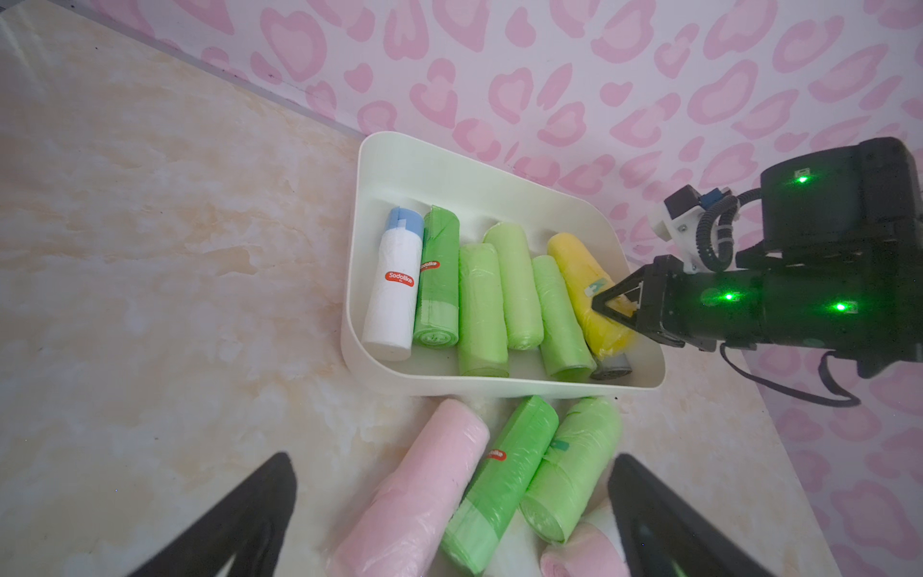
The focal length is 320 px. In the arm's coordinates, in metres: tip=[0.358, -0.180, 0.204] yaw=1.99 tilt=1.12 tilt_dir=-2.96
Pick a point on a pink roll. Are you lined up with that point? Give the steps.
Pink roll: pixel (389, 545)
Spot straight below the gripper: (335, 502)
Offset right in the picture ≈ 0.031 m
Offset up in the picture ≈ -0.024 m
Picture right, in the arm's axes = (cos(yaw), sin(yaw)) = (cos(1.99), sin(1.99)) = (-0.407, 0.913)
Picture up, in the arm's axes = (-sin(yaw), cos(yaw)) = (-0.913, -0.407)
Move = offset right × picture right + offset up × picture up = 0.031 × (-0.407, 0.913) + (-0.024) × (-0.913, -0.407) = (0.009, 0.038) m
Target = tip + move = (0.358, -0.180) + (0.009, 0.038) = (0.367, -0.142) m
Distance to move = √(0.009² + 0.038²) = 0.039 m
Lined up (within 0.02 m)? 0.039 ≥ 0.02, so no
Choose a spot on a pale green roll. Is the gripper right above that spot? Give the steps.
Pale green roll: pixel (505, 235)
Spot straight below the gripper: (335, 502)
Offset right in the picture ≈ 0.141 m
Offset up in the picture ≈ 0.258 m
Picture right, in the arm's axes = (cos(yaw), sin(yaw)) = (cos(1.99), sin(1.99)) = (-0.407, 0.913)
Picture up, in the arm's axes = (-sin(yaw), cos(yaw)) = (-0.913, -0.407)
Move = offset right × picture right + offset up × picture up = 0.141 × (-0.407, 0.913) + 0.258 × (-0.913, -0.407) = (-0.293, 0.024) m
Target = tip + move = (0.358, -0.180) + (-0.293, 0.024) = (0.065, -0.156) m
Distance to move = √((-0.293)² + 0.024²) = 0.294 m
Lined up (within 0.02 m)? 0.294 ≥ 0.02, so no
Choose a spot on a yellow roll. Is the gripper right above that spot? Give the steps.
Yellow roll: pixel (607, 335)
Spot straight below the gripper: (335, 502)
Offset right in the picture ≈ 0.246 m
Offset up in the picture ≈ 0.144 m
Picture right, in the arm's axes = (cos(yaw), sin(yaw)) = (cos(1.99), sin(1.99)) = (-0.407, 0.913)
Picture up, in the arm's axes = (-sin(yaw), cos(yaw)) = (-0.913, -0.407)
Move = offset right × picture right + offset up × picture up = 0.246 × (-0.407, 0.913) + 0.144 × (-0.913, -0.407) = (-0.232, 0.166) m
Target = tip + move = (0.358, -0.180) + (-0.232, 0.166) = (0.126, -0.014) m
Distance to move = √((-0.232)² + 0.166²) = 0.285 m
Lined up (within 0.02 m)? 0.285 ≥ 0.02, so no
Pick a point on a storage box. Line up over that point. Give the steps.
Storage box: pixel (411, 175)
Spot straight below the gripper: (335, 502)
Offset right in the picture ≈ 0.023 m
Offset up in the picture ≈ 0.314 m
Picture right, in the arm's axes = (cos(yaw), sin(yaw)) = (cos(1.99), sin(1.99)) = (-0.407, 0.913)
Picture up, in the arm's axes = (-sin(yaw), cos(yaw)) = (-0.913, -0.407)
Move = offset right × picture right + offset up × picture up = 0.023 × (-0.407, 0.913) + 0.314 × (-0.913, -0.407) = (-0.296, -0.107) m
Target = tip + move = (0.358, -0.180) + (-0.296, -0.107) = (0.062, -0.287) m
Distance to move = √((-0.296)² + (-0.107)²) = 0.315 m
Already lined up (within 0.02 m)? 0.315 ≥ 0.02, so no
